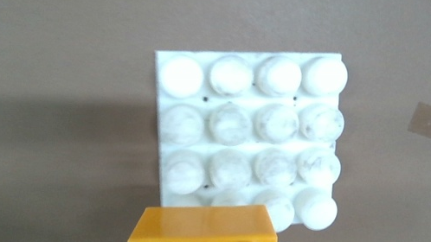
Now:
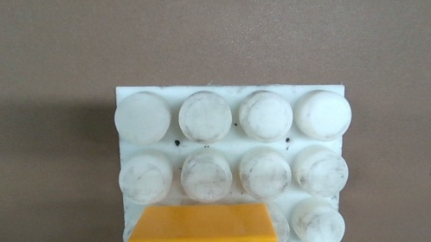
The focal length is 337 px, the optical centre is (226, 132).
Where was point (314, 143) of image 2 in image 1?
[317, 99]
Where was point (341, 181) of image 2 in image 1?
[338, 129]
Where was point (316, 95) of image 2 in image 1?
[319, 60]
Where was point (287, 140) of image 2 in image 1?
[295, 98]
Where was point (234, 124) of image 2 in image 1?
[253, 84]
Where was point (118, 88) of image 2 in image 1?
[158, 52]
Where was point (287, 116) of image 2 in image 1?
[297, 75]
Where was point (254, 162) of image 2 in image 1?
[270, 113]
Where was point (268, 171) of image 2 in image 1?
[281, 120]
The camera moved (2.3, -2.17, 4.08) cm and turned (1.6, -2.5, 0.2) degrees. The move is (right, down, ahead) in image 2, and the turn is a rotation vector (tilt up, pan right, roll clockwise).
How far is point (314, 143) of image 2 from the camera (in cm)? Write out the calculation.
Same point in image 1: (317, 99)
Lens distortion: small
With the camera's turn undone = (317, 99) rotated by (-1.6, 2.5, -0.2) degrees = (333, 108)
Parallax in y = 108 - 143 = -35 px
Pixels from centre = 108 - 132 = -24 px
Depth = (focal length * move down - pixels from centre * move ahead) / parallax = (337 * (-2.17) - (-24) * 4.08) / (-35) = (-731.29 - (-97.92)) / (-35) = -633.37 / (-35) = 18.1 cm
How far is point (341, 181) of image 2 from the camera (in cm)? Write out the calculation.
Same point in image 1: (338, 129)
Lens distortion: small
With the camera's turn undone = (338, 129) rotated by (-1.6, 2.5, -0.2) degrees = (355, 138)
Parallax in y = 138 - 181 = -43 px
Pixels from centre = 138 - 132 = 6 px
Depth = (focal length * move down - pixels from centre * move ahead) / parallax = (337 * (-2.17) - 6 * 4.08) / (-43) = (-731.29 - 24.48) / (-43) = -755.77 / (-43) = 17.6 cm
